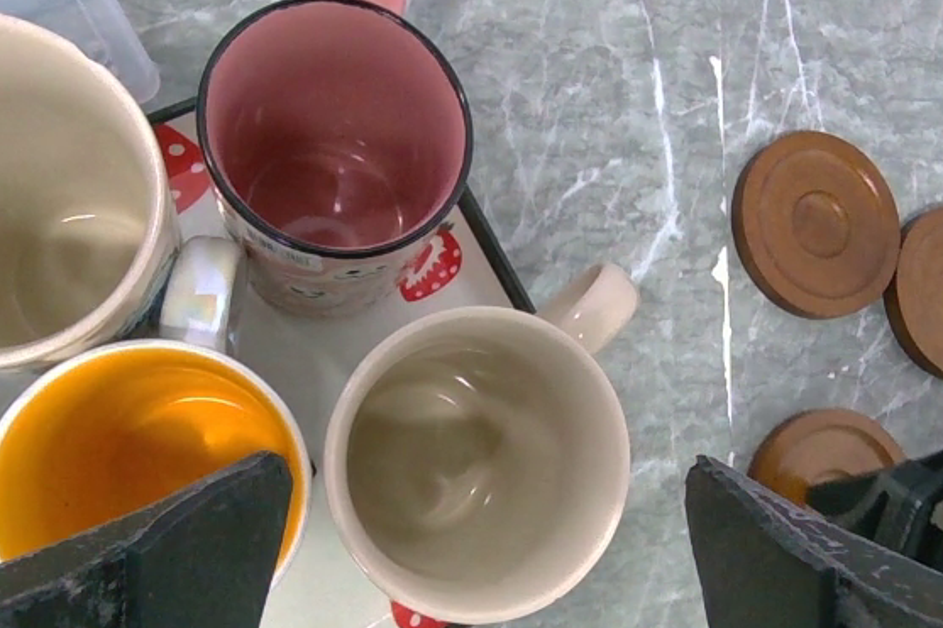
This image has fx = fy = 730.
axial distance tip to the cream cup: 10.5 cm
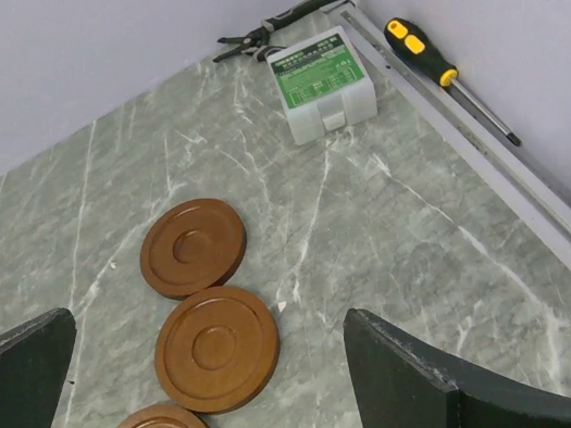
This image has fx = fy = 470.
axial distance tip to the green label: 34.5 cm
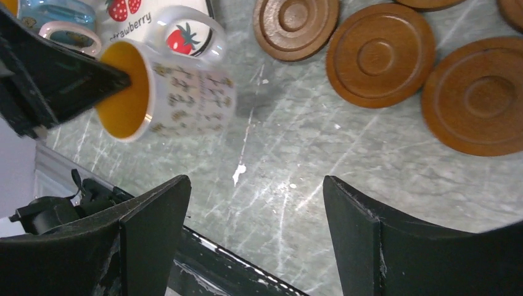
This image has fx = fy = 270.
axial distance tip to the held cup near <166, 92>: 9.1 cm
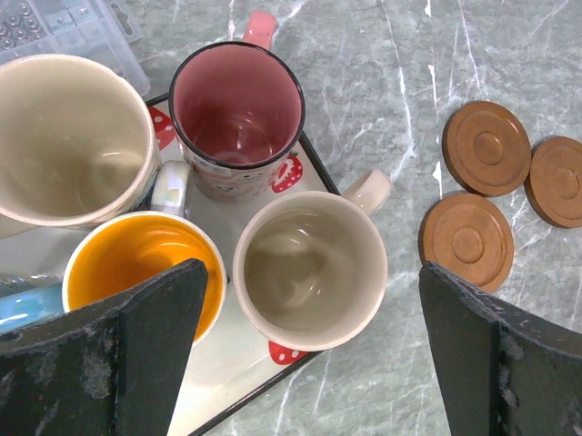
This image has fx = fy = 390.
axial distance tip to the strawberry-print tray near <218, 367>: 3.2 cm
